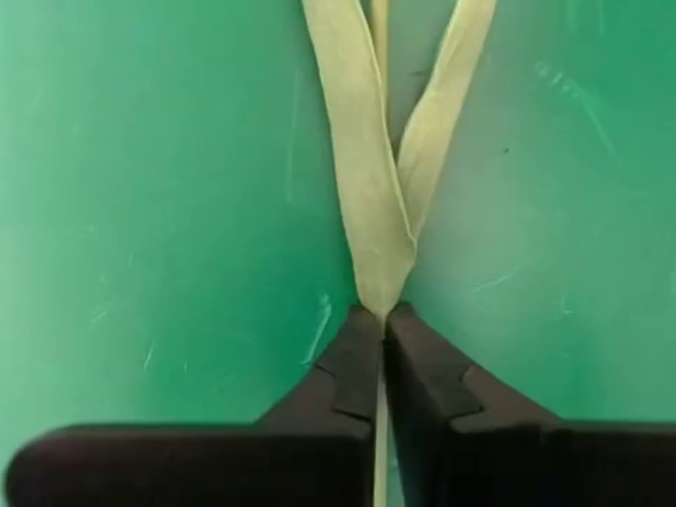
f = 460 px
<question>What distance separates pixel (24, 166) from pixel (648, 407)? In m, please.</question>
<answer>Around 0.155m</answer>
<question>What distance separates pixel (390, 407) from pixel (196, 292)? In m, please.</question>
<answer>Around 0.051m</answer>
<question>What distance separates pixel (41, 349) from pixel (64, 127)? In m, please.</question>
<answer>Around 0.054m</answer>
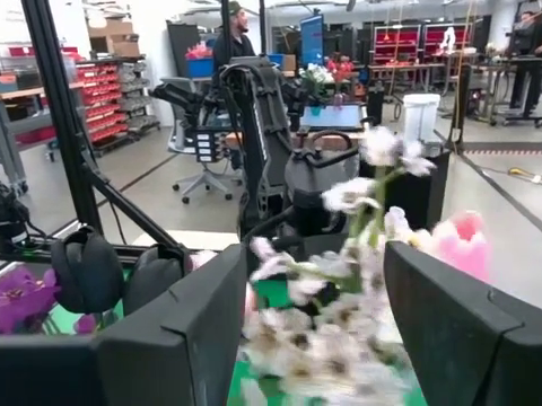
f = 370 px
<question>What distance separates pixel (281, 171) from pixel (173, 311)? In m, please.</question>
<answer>Around 0.403m</answer>
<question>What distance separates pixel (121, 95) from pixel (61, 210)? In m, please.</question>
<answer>Around 1.977m</answer>
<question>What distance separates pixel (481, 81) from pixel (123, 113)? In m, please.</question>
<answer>Around 4.820m</answer>
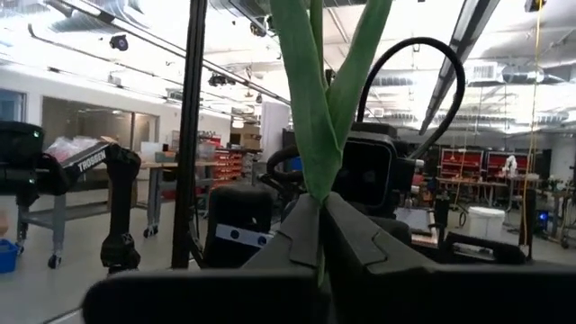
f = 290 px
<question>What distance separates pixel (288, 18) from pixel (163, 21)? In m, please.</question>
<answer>Around 3.501m</answer>
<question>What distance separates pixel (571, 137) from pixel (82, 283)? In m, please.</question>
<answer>Around 6.298m</answer>
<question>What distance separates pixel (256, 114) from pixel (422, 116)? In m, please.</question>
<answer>Around 2.823m</answer>
